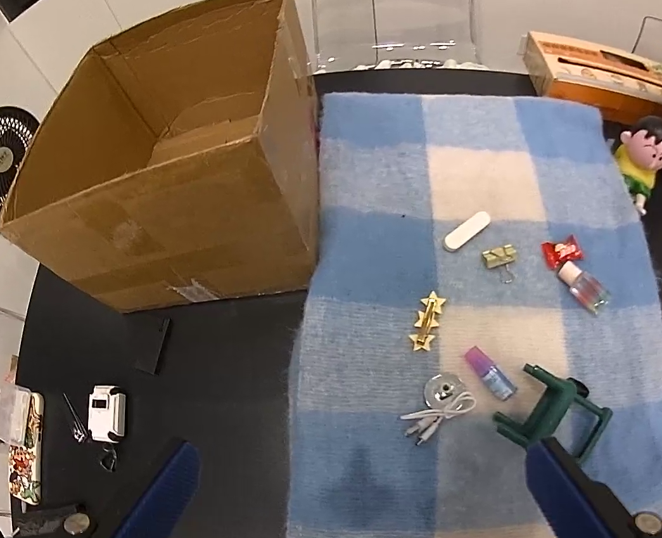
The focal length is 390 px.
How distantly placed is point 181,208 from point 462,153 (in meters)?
0.33

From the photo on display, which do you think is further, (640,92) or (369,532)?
(640,92)

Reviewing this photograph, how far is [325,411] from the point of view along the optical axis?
0.33 m

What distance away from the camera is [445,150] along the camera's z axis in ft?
1.44

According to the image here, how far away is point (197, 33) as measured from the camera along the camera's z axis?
411 mm

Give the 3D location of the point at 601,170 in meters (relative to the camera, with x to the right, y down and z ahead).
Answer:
(0.343, -0.142, 0.405)

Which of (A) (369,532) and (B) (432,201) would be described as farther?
(B) (432,201)

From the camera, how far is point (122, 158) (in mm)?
476

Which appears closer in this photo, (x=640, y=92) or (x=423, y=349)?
(x=423, y=349)

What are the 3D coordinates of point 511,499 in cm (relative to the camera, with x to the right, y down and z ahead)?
(15.7, 19.8, 26.9)

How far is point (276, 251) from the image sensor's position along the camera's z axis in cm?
33.9

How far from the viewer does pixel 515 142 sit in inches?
17.17

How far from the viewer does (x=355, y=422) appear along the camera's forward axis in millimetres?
323

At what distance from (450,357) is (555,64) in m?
0.46

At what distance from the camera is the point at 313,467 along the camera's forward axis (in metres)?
0.31

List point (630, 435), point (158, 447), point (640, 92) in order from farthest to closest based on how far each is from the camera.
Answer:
1. point (640, 92)
2. point (158, 447)
3. point (630, 435)

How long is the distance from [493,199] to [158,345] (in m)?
0.41

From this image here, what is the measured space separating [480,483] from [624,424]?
16.2 centimetres

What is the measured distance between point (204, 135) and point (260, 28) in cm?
19.0

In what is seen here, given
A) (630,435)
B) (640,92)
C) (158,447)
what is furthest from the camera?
(640,92)

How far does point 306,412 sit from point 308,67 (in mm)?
383

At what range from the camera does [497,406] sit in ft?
1.02

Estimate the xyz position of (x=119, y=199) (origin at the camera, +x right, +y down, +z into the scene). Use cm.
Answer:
(-15.1, -5.4, 24.7)
